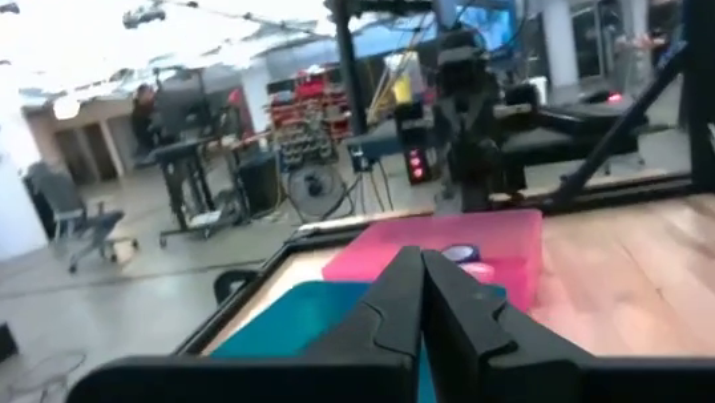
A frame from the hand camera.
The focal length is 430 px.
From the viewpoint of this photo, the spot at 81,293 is 327cm away.
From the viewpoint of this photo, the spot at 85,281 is 349cm away.
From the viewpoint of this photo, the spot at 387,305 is 7cm away.
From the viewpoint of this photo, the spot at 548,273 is 47cm away.
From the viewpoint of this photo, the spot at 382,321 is 7cm away.
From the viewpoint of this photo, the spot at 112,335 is 255cm away.
